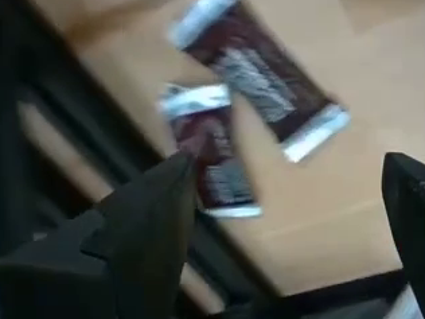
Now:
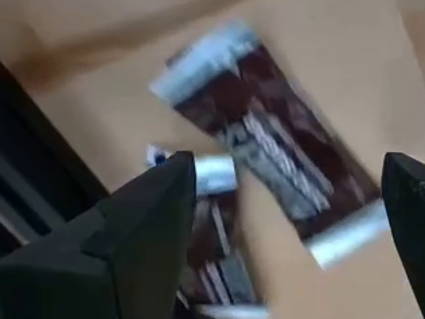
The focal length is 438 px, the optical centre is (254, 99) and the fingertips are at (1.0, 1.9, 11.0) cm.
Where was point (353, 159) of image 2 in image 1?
[308, 77]
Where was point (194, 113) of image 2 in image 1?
[196, 52]
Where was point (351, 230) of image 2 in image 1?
[315, 130]
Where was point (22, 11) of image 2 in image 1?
out of view
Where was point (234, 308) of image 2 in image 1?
[235, 208]
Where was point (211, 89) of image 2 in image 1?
[208, 35]
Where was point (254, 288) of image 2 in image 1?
[249, 187]
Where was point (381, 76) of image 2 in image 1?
[319, 16]
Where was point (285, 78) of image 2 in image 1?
[258, 24]
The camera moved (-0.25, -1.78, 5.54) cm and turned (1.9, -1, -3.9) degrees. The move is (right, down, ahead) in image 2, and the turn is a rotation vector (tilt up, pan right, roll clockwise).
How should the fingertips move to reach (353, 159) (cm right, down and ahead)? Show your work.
Match in image 1: (308, 77)
Lens distortion: small
Without the rotation = (308, 77) rotated by (-1.9, 1, 3.9) degrees = (317, 95)
Shift in y = 95 - 159 = -64 px
Pixels from centre = 95 - 99 = -4 px
Depth = (focal length · move down - pixels from centre · move ahead) / shift = (438 · (-1.78) - (-4) · 5.54) / (-64) = (-779.64 - (-22.16)) / (-64) = -757.48 / (-64) = 11.8 cm
Right of the camera = (x - centre x) · depth / focal length = (353 - 254) · 11.8 / 438 = 2.7 cm
Down from the camera = (y - centre y) · depth / focal length = (159 - 99) · 11.8 / 438 = 1.6 cm
From the fingertips = (right, down, depth) - fingertips = (2.7, 1.6, 11.8) - (1.0, 1.9, 11.0) = (1.7, -0.3, 0.8) cm
Between the fingers? maybe
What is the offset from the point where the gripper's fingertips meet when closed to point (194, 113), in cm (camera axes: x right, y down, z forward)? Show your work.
Match in image 1: (196, 52)
Lens distortion: small
Without the rotation = (196, 52) rotated by (-1.9, 1, 3.9) degrees = (207, 63)
Shift in y = 63 - 113 = -50 px
Pixels from centre = 63 - 99 = -36 px
Depth = (focal length · move down - pixels from centre · move ahead) / shift = (438 · (-1.78) - (-36) · 5.54) / (-50) = (-779.64 - (-199.44)) / (-50) = -580.2 / (-50) = 11.6 cm
Right of the camera = (x - centre x) · depth / focal length = (194 - 254) · 11.6 / 438 = -1.6 cm
Down from the camera = (y - centre y) · depth / focal length = (113 - 99) · 11.6 / 438 = 0.4 cm
From the fingertips = (right, down, depth) - fingertips = (-1.6, 0.4, 11.6) - (1.0, 1.9, 11.0) = (-2.6, -1.5, 0.6) cm
Between the fingers? maybe
